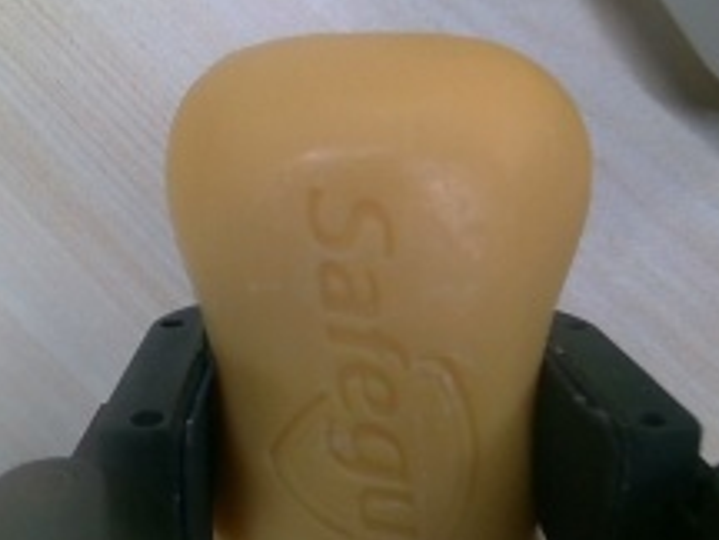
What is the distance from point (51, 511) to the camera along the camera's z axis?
0.203ft

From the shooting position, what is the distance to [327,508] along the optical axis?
7.6 centimetres

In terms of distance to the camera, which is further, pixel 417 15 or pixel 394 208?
pixel 417 15

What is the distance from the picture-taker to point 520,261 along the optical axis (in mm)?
74

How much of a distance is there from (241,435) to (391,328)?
2.2 centimetres

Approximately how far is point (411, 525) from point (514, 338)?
0.074 ft

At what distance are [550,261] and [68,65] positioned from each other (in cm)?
11.8

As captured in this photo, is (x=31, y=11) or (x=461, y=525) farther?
(x=31, y=11)

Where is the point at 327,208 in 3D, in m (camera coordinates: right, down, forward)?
(-0.003, -0.006, 0.069)

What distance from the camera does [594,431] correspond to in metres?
0.074

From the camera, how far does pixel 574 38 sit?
0.152m

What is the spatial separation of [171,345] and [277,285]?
22 millimetres

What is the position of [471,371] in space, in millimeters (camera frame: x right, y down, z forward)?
(11, 10, 74)

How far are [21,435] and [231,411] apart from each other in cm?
10.0

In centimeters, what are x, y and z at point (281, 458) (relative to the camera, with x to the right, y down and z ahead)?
(-0.8, 2.0, 7.6)

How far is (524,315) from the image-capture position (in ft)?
0.251

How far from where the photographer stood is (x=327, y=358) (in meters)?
0.073

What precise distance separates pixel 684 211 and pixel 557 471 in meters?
0.092

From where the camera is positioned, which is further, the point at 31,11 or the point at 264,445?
the point at 31,11

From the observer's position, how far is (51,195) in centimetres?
15.3

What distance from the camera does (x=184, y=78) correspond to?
0.152 m
